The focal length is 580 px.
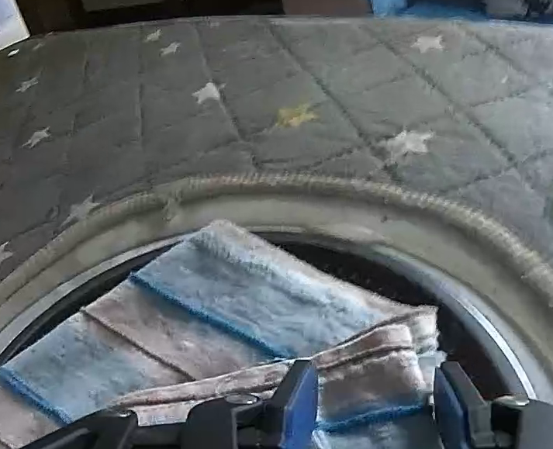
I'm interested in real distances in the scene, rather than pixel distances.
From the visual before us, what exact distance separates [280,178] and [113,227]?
9.1 cm

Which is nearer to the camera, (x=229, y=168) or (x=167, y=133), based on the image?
(x=229, y=168)

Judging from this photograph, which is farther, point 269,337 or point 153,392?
point 269,337

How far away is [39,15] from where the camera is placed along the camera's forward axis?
2850 millimetres

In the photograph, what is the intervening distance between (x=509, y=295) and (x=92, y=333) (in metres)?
0.167

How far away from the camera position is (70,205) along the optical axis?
0.323m

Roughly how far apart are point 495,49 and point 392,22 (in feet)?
0.301

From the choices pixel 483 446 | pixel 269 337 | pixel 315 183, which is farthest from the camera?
pixel 315 183

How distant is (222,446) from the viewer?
82 mm

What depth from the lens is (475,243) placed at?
21.9cm

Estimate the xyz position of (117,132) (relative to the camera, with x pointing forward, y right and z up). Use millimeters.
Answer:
(375, -108, 61)

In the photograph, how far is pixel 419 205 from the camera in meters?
0.244

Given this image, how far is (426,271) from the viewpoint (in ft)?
0.711

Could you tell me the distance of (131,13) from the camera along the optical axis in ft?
8.515

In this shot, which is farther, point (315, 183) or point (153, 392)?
point (315, 183)

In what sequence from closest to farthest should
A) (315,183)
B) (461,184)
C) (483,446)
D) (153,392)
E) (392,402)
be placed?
(483,446), (392,402), (153,392), (461,184), (315,183)

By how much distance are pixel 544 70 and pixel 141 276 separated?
0.246 metres

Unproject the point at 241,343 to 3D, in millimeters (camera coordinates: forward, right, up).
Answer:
(211, -13, -43)

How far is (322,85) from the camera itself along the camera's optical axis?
13.68 inches

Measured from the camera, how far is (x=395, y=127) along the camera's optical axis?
0.958 feet

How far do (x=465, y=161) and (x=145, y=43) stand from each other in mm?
349

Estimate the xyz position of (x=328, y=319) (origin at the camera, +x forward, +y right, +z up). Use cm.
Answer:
(20.6, 1.8, -3.4)

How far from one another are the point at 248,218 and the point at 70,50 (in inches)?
15.55
